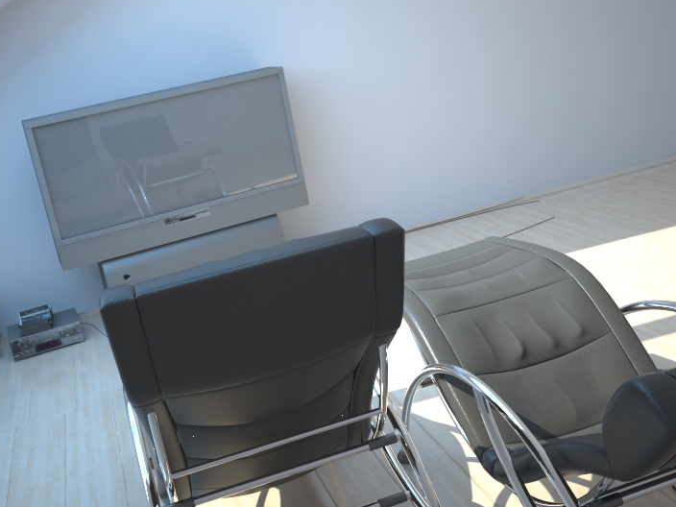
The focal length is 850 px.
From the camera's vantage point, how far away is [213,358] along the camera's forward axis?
2.06 metres

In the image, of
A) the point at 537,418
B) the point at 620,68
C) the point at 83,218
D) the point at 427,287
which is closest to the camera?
the point at 537,418

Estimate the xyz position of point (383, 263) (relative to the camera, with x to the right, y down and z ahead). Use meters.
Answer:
(0.11, 0.02, 2.09)

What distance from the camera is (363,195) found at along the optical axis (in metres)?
6.38

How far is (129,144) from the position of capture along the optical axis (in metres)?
5.30

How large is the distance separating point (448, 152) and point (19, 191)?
3137 millimetres

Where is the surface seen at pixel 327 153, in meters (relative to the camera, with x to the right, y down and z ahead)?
(-0.07, -0.74, 6.23)

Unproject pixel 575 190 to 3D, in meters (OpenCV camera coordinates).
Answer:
(1.88, -0.50, 6.84)

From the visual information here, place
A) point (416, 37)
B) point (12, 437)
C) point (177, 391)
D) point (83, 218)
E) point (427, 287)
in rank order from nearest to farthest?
point (177, 391) < point (427, 287) < point (12, 437) < point (83, 218) < point (416, 37)

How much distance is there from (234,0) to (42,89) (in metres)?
1.43

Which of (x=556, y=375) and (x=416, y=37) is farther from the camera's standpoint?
(x=416, y=37)

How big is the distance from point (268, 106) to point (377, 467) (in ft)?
9.55

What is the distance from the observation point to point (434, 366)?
109 inches

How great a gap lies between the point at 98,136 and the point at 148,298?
3573 mm

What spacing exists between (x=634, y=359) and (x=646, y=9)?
4.71 metres

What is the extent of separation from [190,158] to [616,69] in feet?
11.6

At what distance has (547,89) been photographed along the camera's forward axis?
666 cm

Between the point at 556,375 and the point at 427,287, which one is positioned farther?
the point at 427,287

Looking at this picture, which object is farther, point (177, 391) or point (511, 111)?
point (511, 111)

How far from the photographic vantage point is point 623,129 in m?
6.95

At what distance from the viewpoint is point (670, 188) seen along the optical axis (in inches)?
253

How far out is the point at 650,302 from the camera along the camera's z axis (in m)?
2.90

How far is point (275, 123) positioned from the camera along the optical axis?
565 cm
